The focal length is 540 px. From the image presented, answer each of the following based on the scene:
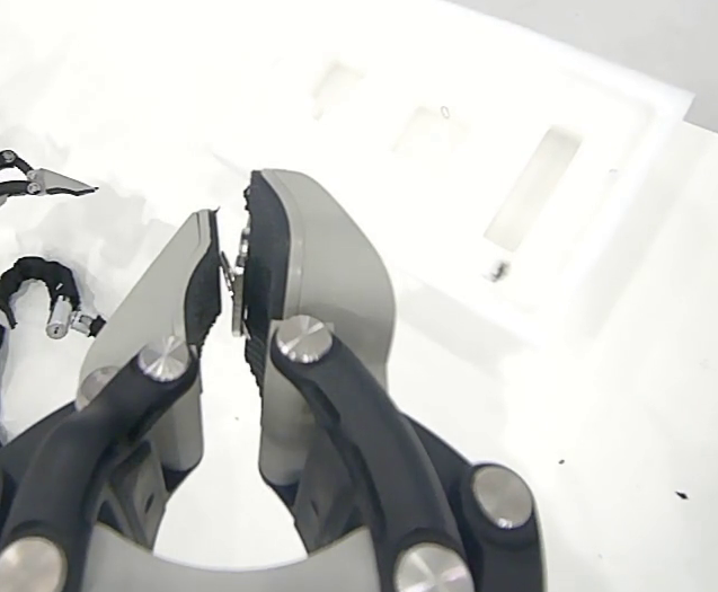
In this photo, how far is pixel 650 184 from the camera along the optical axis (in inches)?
16.65

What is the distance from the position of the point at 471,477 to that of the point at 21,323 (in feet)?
1.791

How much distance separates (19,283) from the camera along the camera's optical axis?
19.12 inches

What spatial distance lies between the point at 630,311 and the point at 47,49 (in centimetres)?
62.7

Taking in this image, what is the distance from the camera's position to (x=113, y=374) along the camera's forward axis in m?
0.081

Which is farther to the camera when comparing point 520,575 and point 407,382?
point 407,382

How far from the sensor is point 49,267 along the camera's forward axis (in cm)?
47.7

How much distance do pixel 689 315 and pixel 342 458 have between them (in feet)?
1.326

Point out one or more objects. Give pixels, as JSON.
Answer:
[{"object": "small metal key", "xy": [229, 270]}]

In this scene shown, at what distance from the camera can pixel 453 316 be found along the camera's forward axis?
438 mm

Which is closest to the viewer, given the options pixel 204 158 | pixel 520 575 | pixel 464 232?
pixel 520 575

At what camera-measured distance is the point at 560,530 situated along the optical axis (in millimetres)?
415

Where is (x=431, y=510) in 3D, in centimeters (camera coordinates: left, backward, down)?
(-0.8, -7.2, 2.6)

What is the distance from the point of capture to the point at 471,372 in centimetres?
43.3

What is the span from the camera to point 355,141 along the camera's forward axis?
1.414ft

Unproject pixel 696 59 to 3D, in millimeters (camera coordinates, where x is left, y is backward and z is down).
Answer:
(-620, -1024, -433)

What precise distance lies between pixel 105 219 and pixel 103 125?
10.3cm

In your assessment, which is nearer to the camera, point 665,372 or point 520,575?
point 520,575
